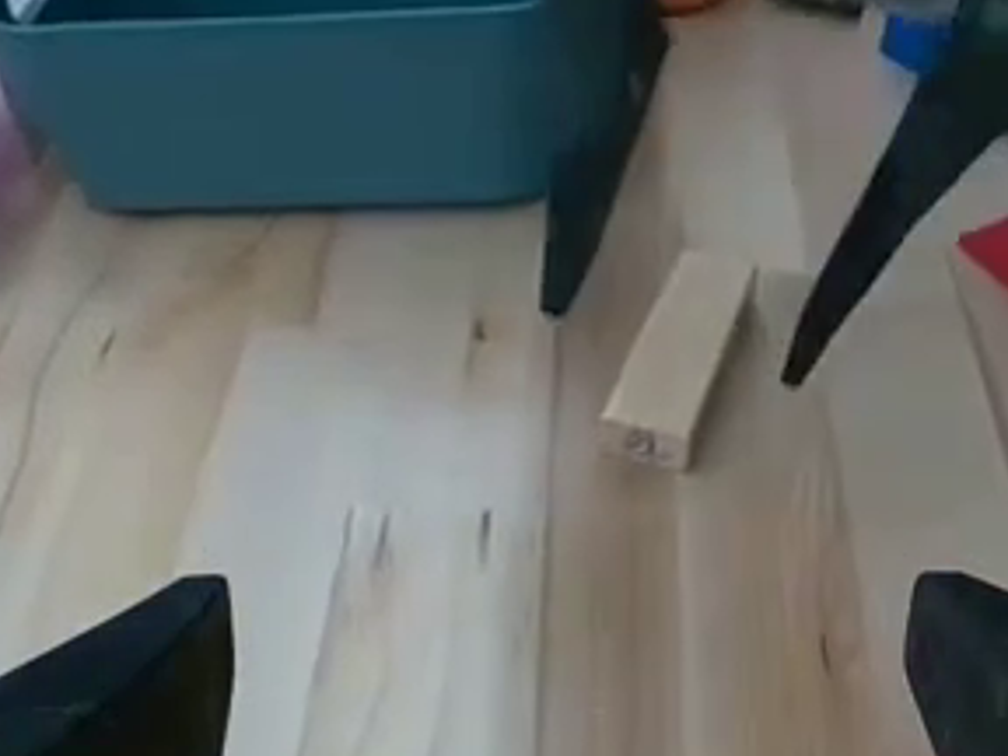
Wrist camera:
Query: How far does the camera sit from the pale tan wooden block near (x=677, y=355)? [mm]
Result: 328
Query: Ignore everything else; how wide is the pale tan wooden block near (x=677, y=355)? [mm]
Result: 24
